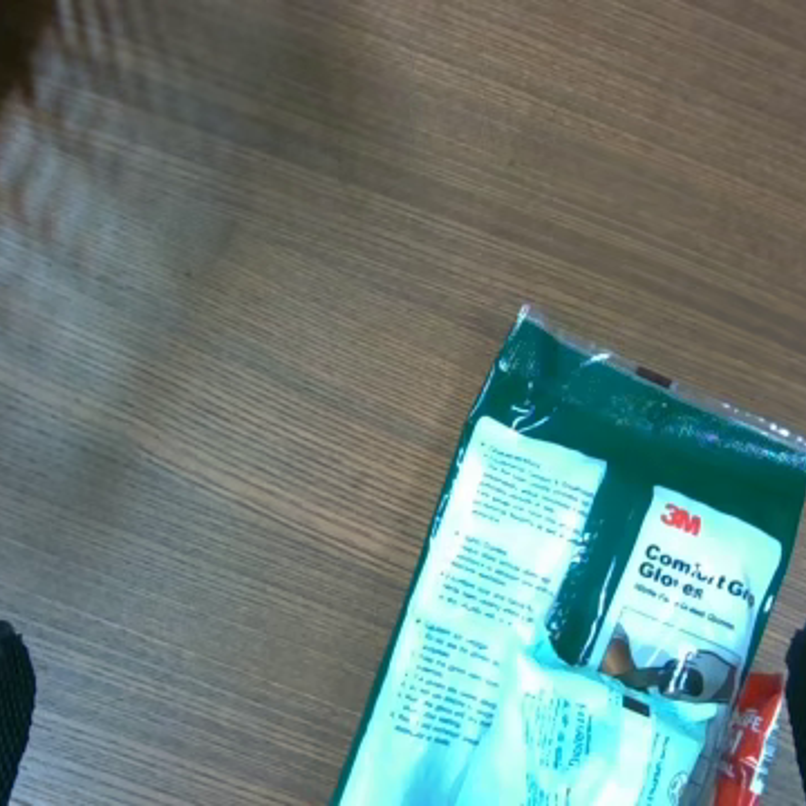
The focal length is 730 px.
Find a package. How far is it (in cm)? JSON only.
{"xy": [601, 572], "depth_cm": 26.6}
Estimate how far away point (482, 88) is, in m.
0.313
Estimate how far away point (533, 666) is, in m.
0.232
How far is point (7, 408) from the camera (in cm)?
27.2
